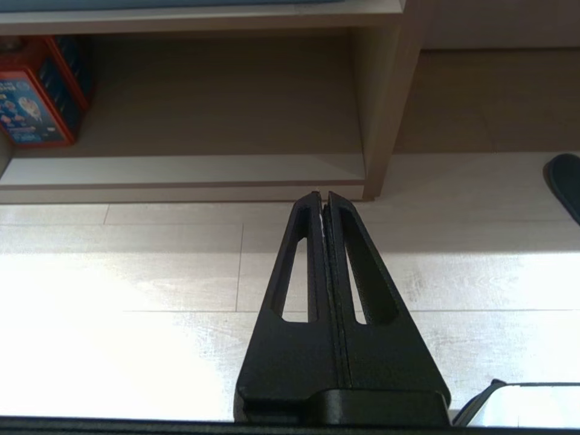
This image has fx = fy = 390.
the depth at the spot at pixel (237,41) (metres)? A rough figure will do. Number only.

1.06

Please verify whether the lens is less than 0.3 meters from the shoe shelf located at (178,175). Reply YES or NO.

NO

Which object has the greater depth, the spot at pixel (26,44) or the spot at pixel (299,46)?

spot at pixel (299,46)

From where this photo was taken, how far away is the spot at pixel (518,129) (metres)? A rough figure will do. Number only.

0.96

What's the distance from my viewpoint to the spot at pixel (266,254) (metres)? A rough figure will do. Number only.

0.80

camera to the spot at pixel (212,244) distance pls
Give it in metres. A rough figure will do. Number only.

0.82

